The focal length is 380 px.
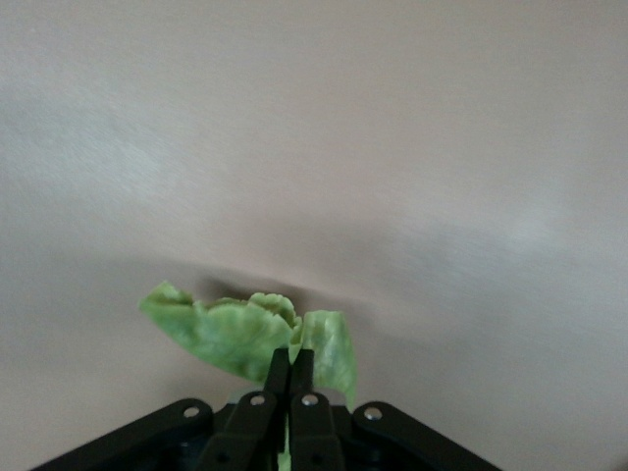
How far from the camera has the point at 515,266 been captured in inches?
9.16

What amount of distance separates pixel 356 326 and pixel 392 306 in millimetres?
24

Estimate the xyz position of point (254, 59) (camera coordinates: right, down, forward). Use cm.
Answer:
(-3.4, -9.8, 20.6)

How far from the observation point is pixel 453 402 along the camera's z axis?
237mm

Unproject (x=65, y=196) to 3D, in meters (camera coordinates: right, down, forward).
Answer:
(-0.135, -0.023, 0.202)

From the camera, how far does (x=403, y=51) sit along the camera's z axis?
214 millimetres

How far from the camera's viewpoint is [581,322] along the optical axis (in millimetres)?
241

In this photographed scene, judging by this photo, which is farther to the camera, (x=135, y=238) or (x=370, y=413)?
(x=135, y=238)

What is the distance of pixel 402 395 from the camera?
0.233m

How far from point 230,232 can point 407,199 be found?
10.4 cm

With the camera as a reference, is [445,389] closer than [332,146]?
No

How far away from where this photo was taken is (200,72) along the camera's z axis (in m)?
0.204

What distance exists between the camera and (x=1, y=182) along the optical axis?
0.652ft

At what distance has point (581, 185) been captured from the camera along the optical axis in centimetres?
23.2

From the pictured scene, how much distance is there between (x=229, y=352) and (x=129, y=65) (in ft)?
0.519

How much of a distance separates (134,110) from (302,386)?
167mm

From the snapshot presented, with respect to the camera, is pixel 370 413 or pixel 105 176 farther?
pixel 105 176

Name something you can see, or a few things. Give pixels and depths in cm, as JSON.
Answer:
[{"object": "leaf", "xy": [235, 328], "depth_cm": 16.1}]
